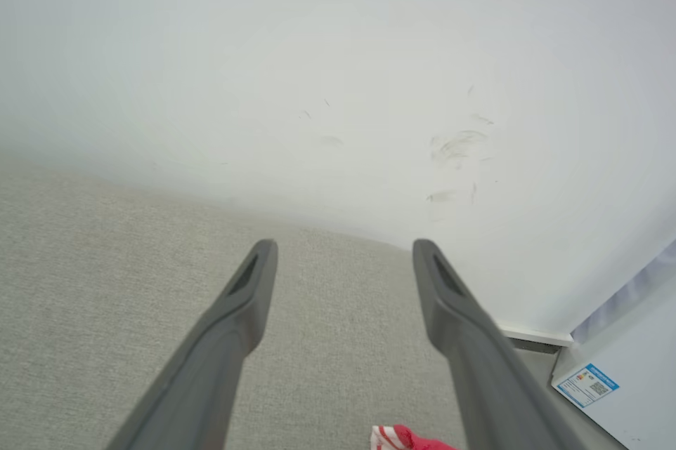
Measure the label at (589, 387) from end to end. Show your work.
True size ≈ 7.4 cm
Edge pixels: (578, 371), (597, 399)
Size in the image = √((597 - 578)² + (399 - 371)²) = 34 px
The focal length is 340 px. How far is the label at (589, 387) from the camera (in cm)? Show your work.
Depth = focal length × true size / size in the image = 340 × 7.4 / 34 = 74.0 cm
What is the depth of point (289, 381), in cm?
27.2
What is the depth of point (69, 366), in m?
0.229
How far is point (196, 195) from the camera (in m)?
0.582
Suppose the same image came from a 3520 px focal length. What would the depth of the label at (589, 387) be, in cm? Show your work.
Depth = focal length × true size / size in the image = 3520 × 7.4 / 34 = 766.1 cm
